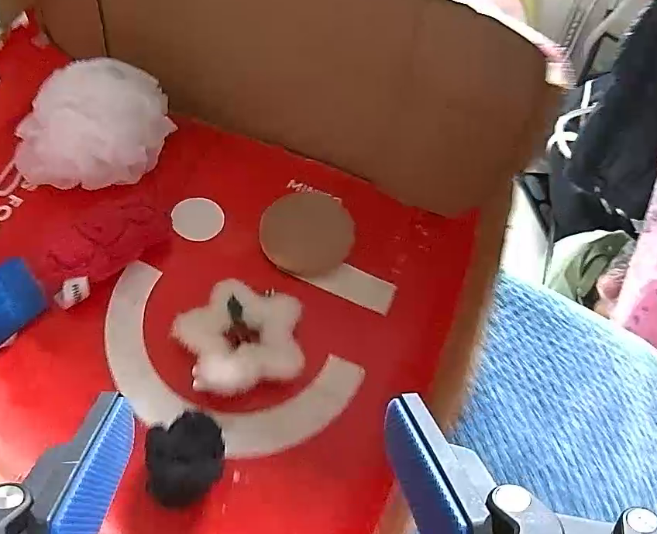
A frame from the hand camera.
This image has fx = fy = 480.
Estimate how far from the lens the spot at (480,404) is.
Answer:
The depth is 240 mm.
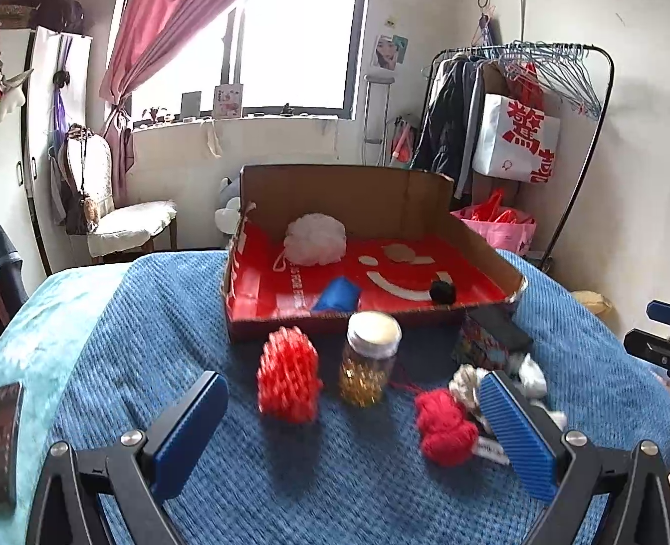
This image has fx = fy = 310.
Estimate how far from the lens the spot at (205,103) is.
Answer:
The depth is 1658 mm.
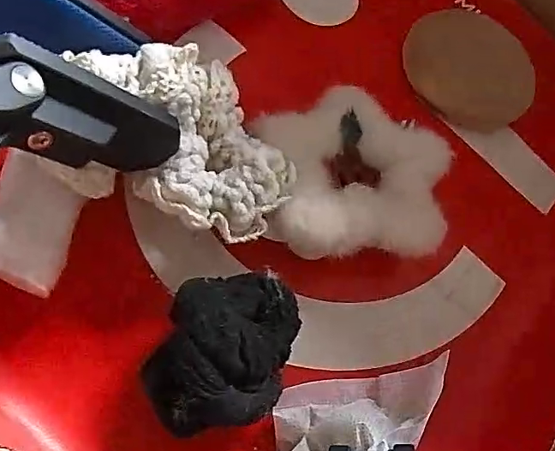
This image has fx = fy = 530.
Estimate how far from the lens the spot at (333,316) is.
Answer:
The depth is 152 mm.
